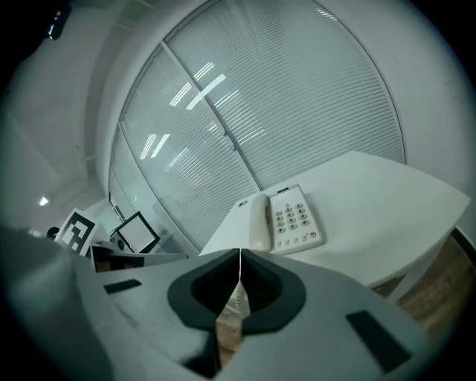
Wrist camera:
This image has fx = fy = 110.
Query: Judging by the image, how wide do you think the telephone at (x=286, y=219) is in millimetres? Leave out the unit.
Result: 102
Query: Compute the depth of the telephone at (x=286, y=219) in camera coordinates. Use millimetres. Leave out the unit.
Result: 261
